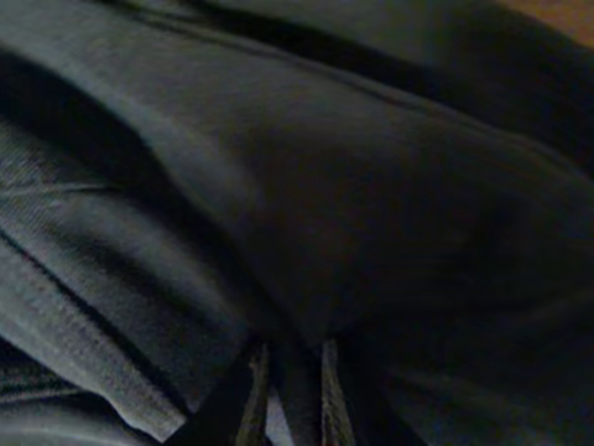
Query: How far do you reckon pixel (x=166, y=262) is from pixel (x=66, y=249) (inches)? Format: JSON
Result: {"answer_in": 1.0}
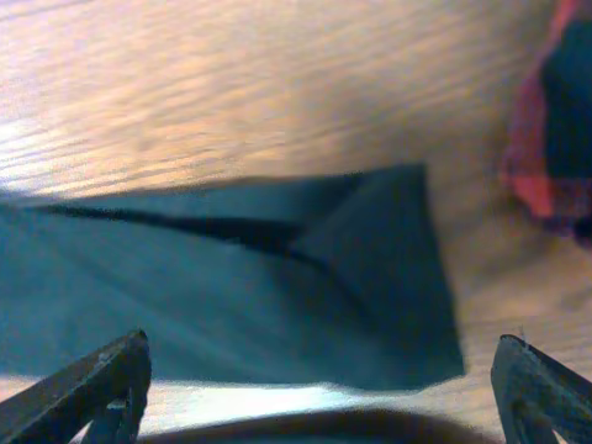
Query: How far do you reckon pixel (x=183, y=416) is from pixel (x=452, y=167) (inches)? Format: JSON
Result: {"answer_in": 6.1}
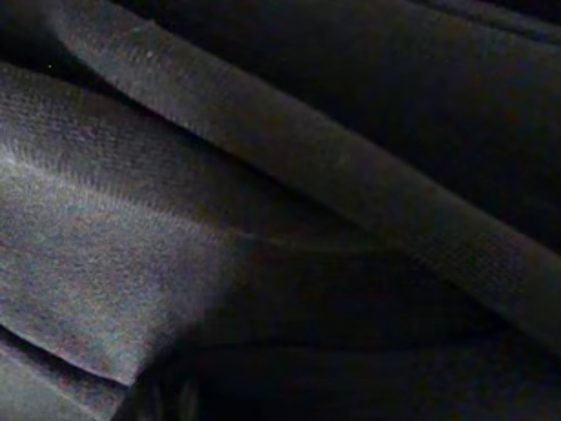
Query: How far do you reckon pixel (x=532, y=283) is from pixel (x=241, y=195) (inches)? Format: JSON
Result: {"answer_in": 1.5}
